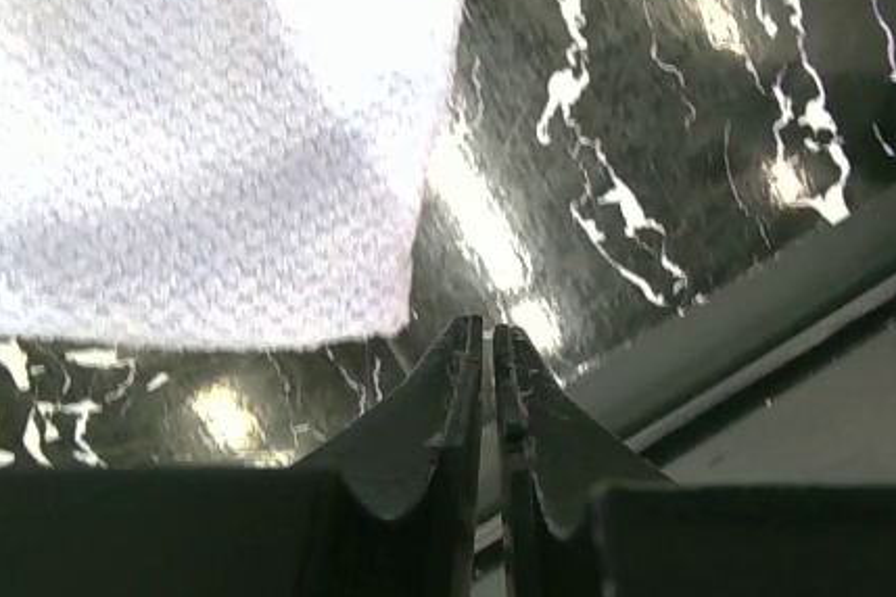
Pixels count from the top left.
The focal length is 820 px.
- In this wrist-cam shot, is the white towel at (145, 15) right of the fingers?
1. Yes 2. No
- 2
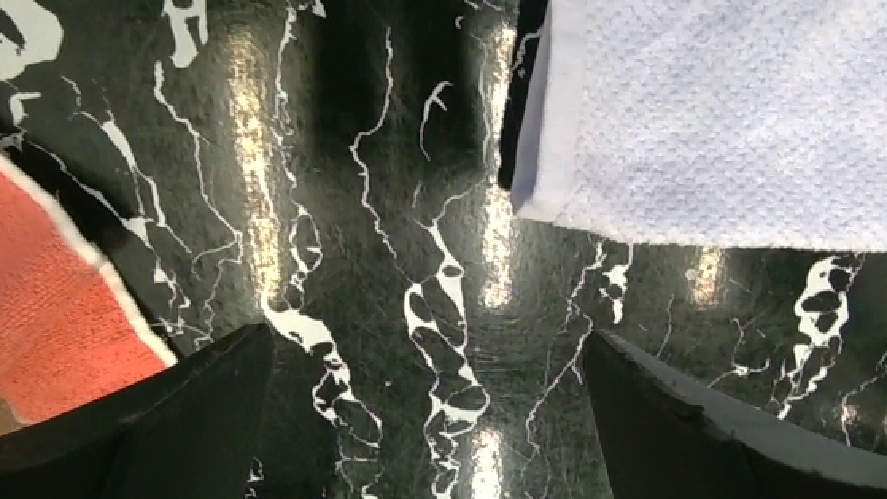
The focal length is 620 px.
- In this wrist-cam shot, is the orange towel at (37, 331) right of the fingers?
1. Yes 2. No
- 2
